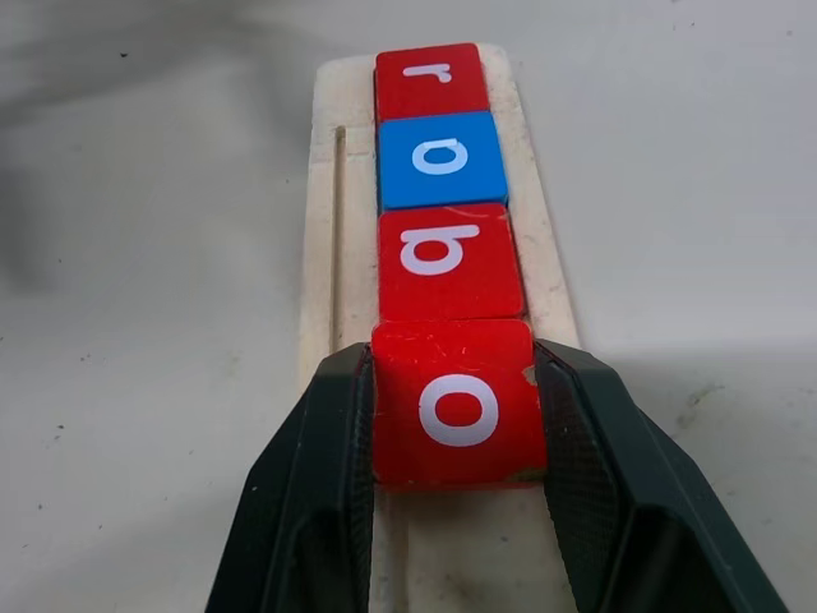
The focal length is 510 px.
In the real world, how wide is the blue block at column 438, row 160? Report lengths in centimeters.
Something like 3.1cm.
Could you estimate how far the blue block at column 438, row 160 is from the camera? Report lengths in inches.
Estimated at 5.1in.
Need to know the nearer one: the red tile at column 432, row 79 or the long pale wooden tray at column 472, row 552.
Should be the long pale wooden tray.
